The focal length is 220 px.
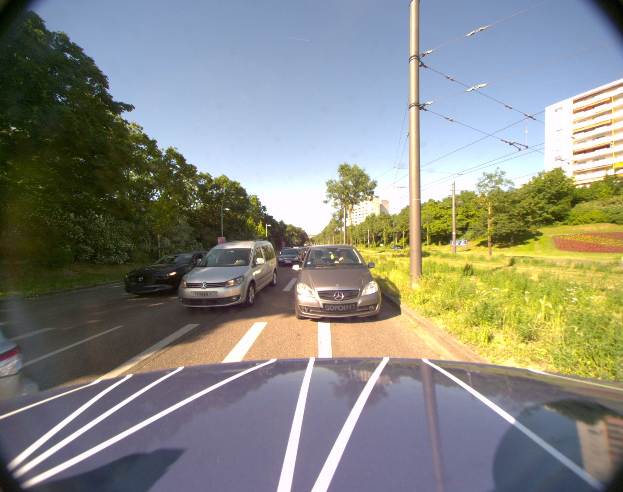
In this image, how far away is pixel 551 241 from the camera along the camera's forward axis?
32106mm

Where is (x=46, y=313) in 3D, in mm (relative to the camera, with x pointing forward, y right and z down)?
(6360, -7729, 1882)

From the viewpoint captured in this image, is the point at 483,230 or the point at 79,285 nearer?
the point at 79,285

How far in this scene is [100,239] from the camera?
49.5ft

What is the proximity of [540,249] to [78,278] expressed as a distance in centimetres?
4845

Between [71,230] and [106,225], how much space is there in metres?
2.97

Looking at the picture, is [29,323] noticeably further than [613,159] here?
No

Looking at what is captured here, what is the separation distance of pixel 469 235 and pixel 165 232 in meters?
51.7

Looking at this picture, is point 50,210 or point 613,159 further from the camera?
point 613,159

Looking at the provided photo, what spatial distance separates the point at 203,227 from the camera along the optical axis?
1119 inches

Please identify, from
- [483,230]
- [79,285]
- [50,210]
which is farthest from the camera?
[483,230]

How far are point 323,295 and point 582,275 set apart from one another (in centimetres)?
1431

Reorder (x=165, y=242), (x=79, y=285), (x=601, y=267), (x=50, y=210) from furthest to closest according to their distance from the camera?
(x=165, y=242)
(x=50, y=210)
(x=601, y=267)
(x=79, y=285)

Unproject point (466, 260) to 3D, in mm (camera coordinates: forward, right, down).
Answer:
(17998, 12650, 995)

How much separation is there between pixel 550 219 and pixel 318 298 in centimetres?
5142

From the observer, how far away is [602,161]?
55088mm

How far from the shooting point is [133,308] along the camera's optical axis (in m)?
6.52

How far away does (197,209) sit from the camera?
33.4 m

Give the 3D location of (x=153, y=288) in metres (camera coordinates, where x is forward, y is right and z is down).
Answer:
(6.95, -5.05, 1.27)

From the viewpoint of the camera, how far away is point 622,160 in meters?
52.5

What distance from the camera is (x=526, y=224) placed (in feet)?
109

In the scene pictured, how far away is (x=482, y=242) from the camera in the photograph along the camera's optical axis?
41156 mm

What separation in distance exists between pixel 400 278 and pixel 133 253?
19.0 metres
